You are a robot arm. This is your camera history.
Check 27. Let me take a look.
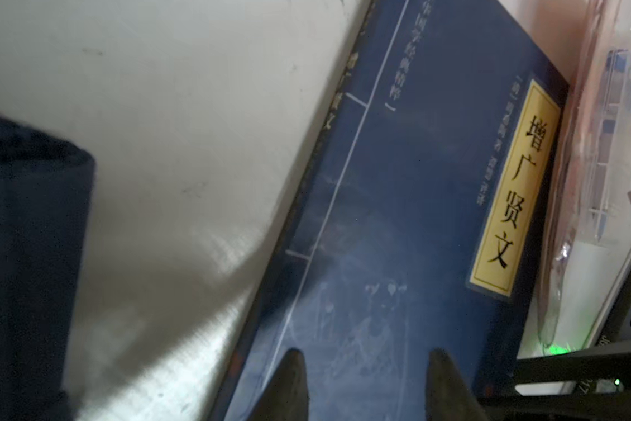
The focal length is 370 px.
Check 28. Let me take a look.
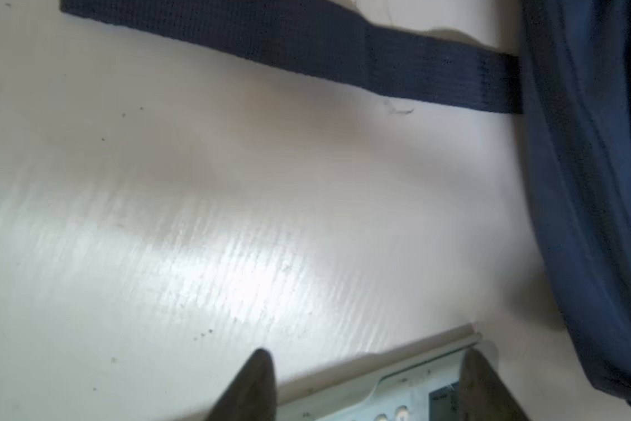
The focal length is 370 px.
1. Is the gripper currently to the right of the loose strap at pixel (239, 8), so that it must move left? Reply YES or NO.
YES
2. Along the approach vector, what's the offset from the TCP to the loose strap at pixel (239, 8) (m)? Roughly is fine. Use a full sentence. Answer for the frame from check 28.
The fingertips would come level with the loose strap at pixel (239, 8) after a forward move of 0.07 m.
